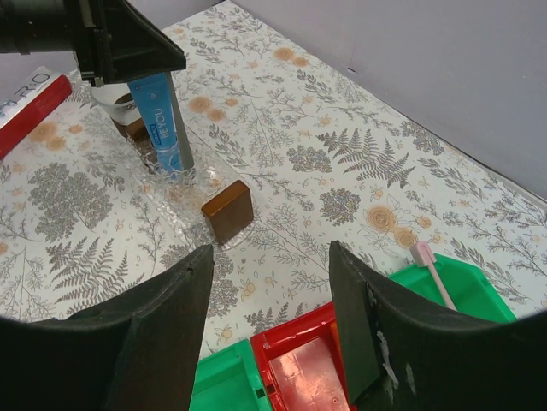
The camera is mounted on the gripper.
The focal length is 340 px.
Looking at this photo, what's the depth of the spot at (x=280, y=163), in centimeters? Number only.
51.2
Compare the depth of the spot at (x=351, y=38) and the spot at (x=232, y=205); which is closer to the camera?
spot at (x=232, y=205)
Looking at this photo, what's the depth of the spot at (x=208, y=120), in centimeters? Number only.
56.2
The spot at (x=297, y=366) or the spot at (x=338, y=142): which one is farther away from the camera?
spot at (x=338, y=142)
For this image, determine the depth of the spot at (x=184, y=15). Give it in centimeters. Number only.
76.5
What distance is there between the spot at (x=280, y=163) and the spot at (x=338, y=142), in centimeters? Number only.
10.0
